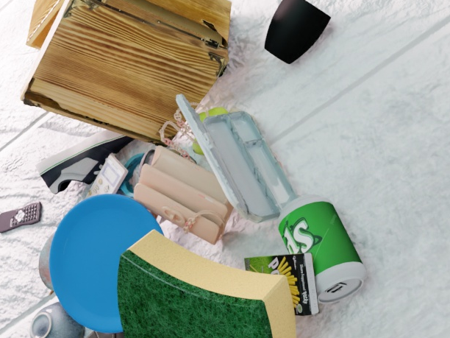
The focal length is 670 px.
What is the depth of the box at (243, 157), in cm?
101.6
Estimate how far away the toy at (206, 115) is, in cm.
114.5
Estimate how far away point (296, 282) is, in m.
0.935
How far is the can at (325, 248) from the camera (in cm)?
95.3
